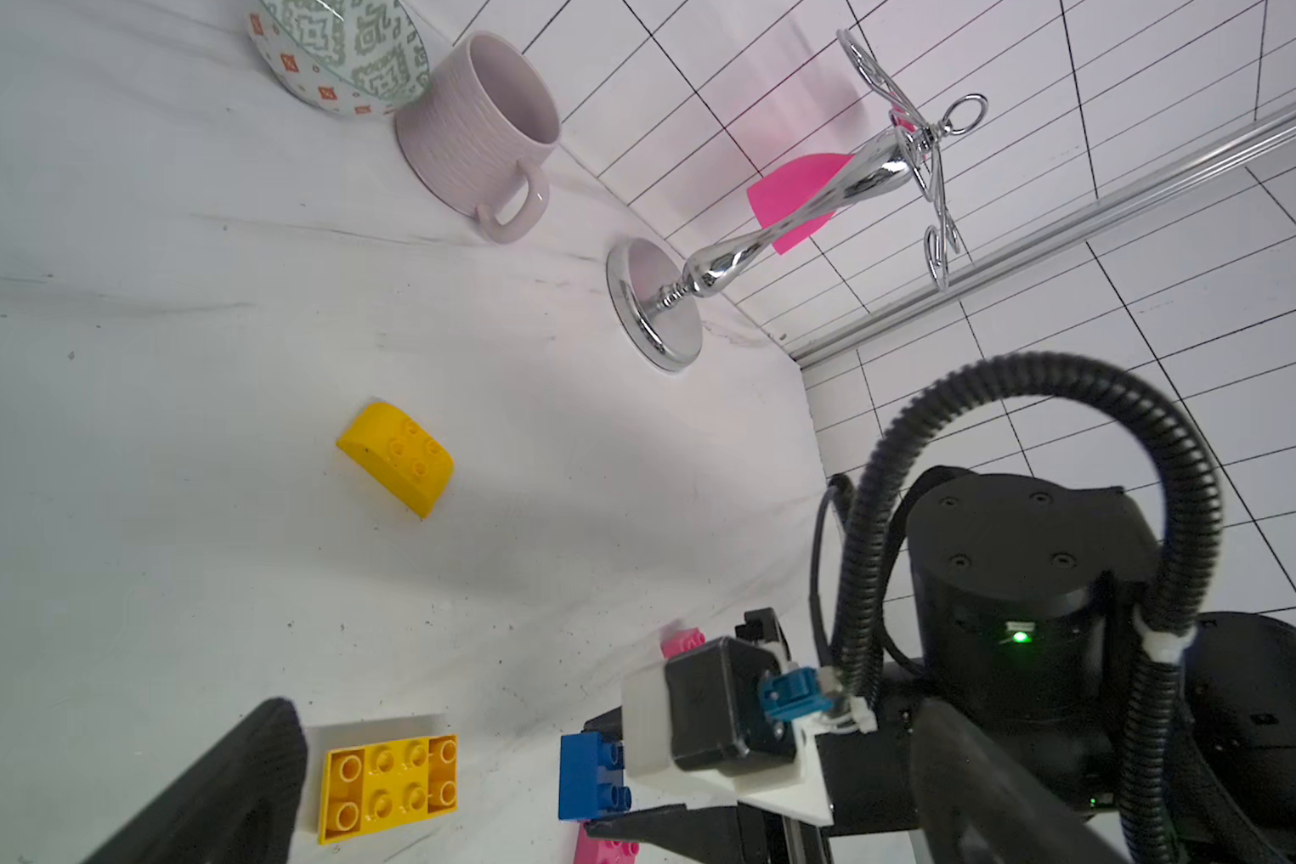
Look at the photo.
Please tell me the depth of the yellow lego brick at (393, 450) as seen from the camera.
0.315 m

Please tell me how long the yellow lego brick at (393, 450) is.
0.061 m

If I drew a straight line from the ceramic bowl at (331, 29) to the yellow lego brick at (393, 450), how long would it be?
0.281 m

